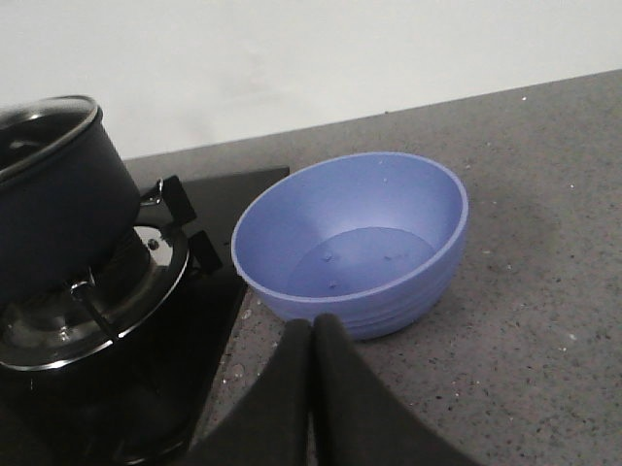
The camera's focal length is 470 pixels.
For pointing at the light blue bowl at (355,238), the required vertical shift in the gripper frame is down.
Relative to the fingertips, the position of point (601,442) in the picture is lower.
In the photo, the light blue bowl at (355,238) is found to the right of the gripper.
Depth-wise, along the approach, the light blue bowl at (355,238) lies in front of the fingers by 23.8 cm.
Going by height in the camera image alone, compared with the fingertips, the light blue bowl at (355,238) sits higher.
